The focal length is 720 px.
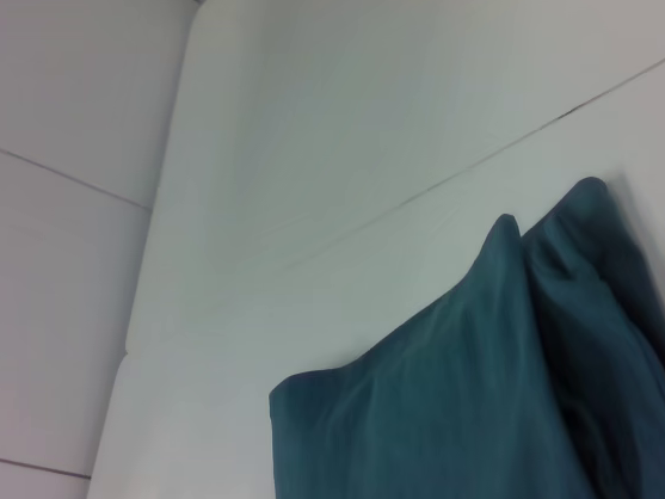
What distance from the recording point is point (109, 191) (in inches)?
40.82

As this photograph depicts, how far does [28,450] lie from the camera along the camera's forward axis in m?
0.88

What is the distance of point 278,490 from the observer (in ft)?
1.75

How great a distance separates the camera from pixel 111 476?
0.84 metres

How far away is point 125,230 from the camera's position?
1.03 m

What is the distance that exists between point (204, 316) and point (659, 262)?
20.29 inches

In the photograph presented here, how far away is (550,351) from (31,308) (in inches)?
29.62

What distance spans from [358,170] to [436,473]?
10.79 inches

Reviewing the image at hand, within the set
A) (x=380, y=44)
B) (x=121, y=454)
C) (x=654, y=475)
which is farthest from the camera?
(x=121, y=454)

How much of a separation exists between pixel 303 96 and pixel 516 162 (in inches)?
13.67

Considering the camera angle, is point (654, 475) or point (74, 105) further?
point (74, 105)

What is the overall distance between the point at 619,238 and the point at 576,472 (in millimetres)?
114

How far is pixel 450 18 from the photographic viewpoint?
1.846 ft

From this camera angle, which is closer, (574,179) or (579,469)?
(579,469)

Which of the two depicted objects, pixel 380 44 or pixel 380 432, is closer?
pixel 380 432

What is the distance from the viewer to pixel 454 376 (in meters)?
0.42

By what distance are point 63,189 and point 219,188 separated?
0.27 metres

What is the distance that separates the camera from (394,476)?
1.433 feet

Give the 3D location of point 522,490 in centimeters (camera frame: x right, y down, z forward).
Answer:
(9.1, 11.5, 34.8)

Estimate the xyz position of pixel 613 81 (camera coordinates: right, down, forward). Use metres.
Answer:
(0.153, -0.091, 0.403)

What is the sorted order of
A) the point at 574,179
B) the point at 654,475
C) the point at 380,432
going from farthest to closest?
the point at 380,432 > the point at 574,179 > the point at 654,475

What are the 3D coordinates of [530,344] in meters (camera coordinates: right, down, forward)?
(0.098, 0.047, 0.360)

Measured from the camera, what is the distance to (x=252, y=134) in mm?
826
